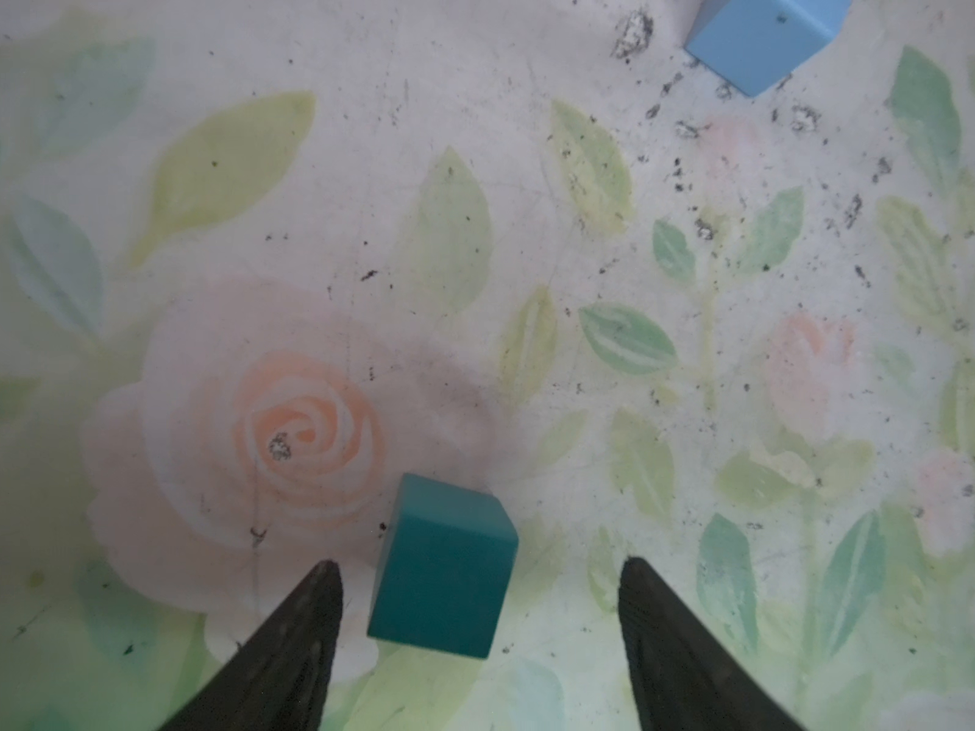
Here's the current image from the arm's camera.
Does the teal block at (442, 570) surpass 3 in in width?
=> no
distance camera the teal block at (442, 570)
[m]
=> 0.100 m
